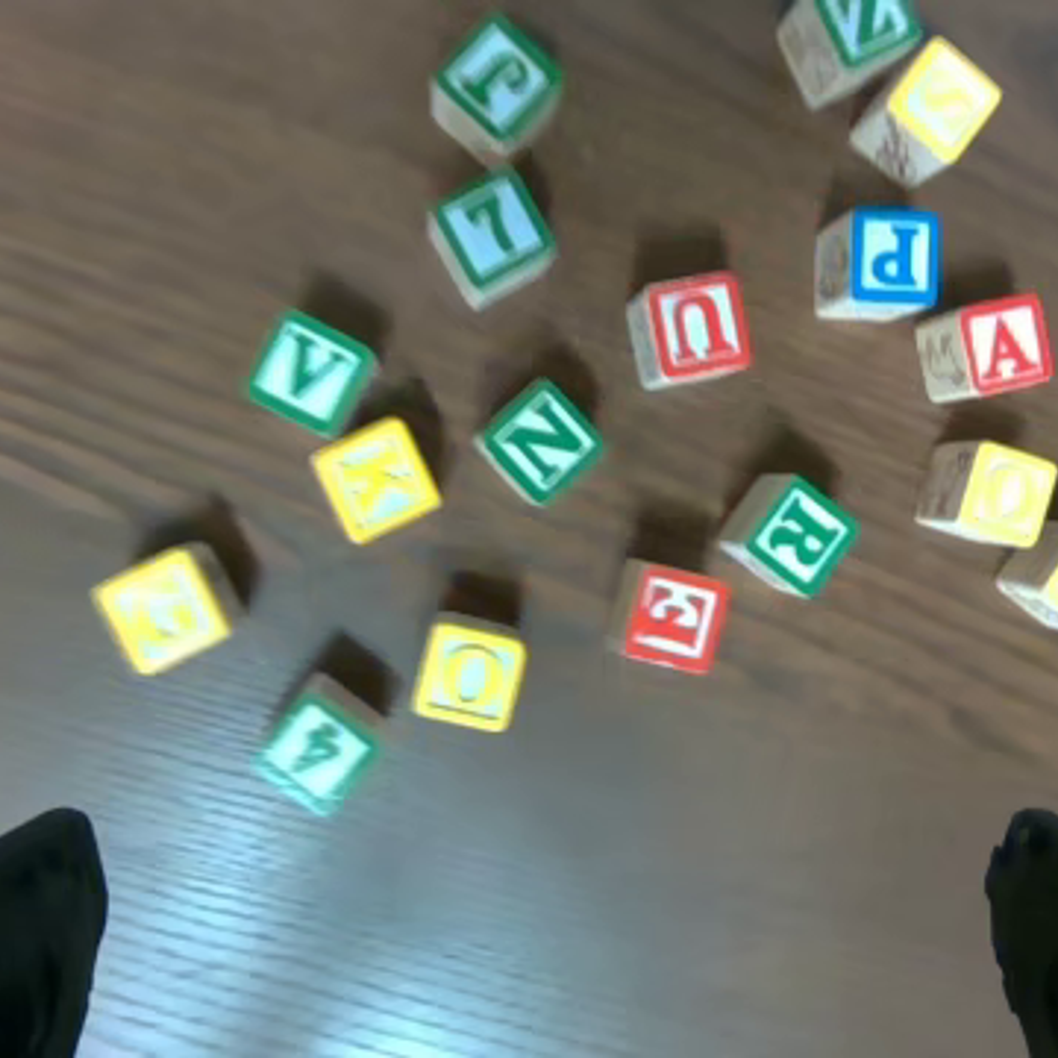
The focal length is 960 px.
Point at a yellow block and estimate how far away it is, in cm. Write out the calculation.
Location: (371, 471)
Edge pixels: (352, 434), (398, 526)
Span in pixels = √((398 − 352)² + (526 − 434)²) = 103 px
Physical span ≈ 3.1 cm
Distance = focal length × physical span ÷ span in pixels = 960 × 3.1 ÷ 103 = 28.9 cm
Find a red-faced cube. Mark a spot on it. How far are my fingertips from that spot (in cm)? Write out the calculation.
Where the fingertips would meet: at (529, 868), depth ≈ 9.5 cm
Red-faced cube: at (671, 603), depth ≈ 30.6 cm
Ahead = object depth − fingertip depth = 30.6 − 9.5 = 21.1 cm
Right of the fingertips ≈ 4.3 cm
Down from the fingertips ≈ -1.0 cm
Distance = √(ahead² + right² + down²) = √(21.1² + 4.3² + (-1.0)²) = 21.6 cm
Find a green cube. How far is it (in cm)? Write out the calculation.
Location: (542, 445)
Edge pixels: (504, 478), (577, 411)
Span in pixels = √((577 − 504)² + (478 − 411)²) = 99 px
Physical span ≈ 3.1 cm
Distance = focal length × physical span ÷ span in pixels = 960 × 3.1 ÷ 99 = 30.1 cm
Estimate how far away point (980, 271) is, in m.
0.343
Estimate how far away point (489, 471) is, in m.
0.327
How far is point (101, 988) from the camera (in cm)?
32.1
